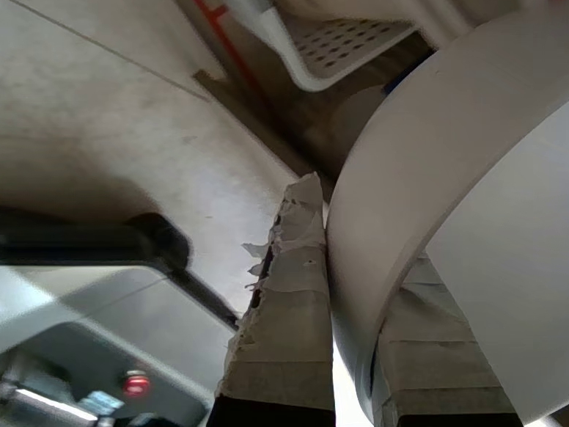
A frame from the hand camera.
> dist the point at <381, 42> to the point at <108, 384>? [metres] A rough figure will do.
about 0.46 m
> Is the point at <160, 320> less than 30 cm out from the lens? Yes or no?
no
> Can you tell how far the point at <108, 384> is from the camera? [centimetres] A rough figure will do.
about 54 cm
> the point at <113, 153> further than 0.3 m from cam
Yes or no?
yes
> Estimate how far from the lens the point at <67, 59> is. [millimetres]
about 586 mm
